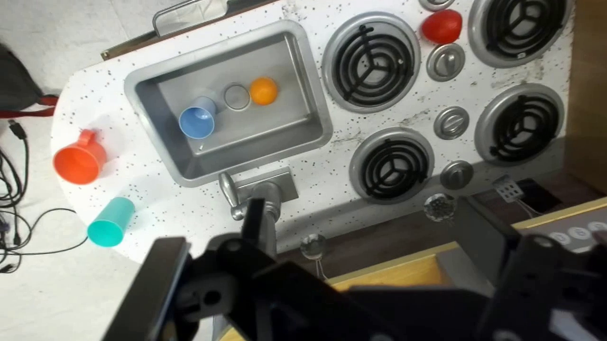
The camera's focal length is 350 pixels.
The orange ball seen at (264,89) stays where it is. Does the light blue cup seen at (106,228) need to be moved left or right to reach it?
right
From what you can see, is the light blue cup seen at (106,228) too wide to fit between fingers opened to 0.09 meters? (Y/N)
N.
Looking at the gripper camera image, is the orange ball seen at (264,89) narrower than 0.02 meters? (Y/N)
N.
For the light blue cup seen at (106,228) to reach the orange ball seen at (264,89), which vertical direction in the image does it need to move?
up
